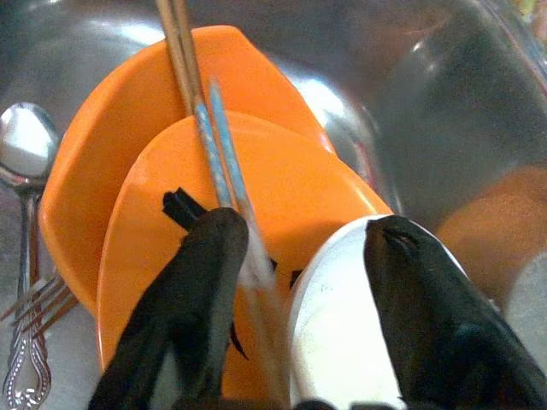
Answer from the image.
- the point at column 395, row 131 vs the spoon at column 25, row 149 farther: the point at column 395, row 131
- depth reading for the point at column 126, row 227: 0.166 m
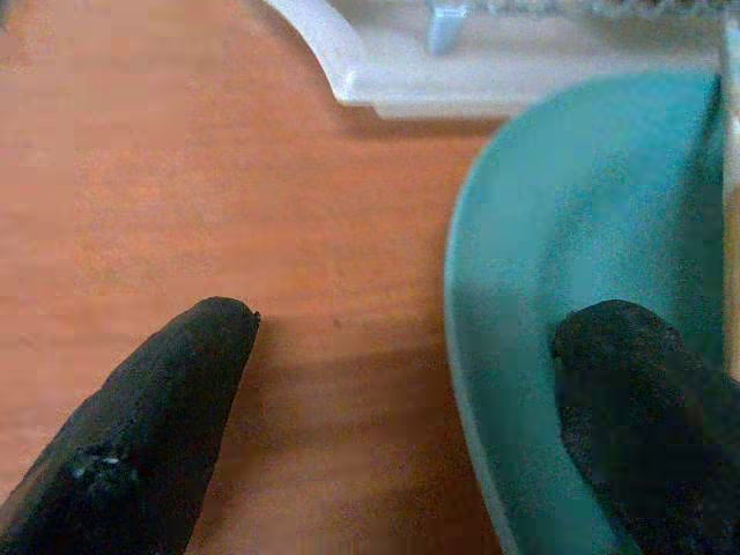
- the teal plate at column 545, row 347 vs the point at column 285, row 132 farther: the point at column 285, row 132
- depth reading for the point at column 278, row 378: 0.104 m
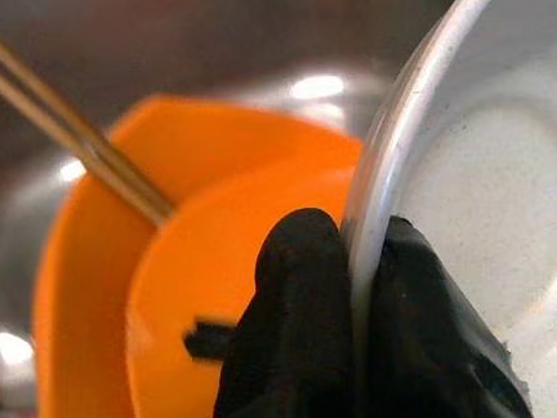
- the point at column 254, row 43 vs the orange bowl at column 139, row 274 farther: the point at column 254, row 43
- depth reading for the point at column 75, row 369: 0.202 m
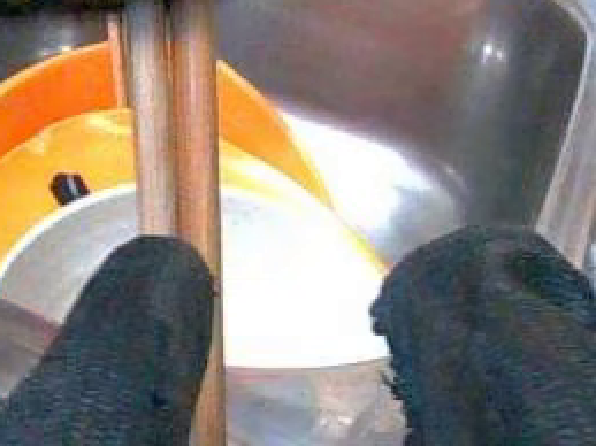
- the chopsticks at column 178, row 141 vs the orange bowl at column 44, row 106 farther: the orange bowl
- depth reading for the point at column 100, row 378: 0.072 m
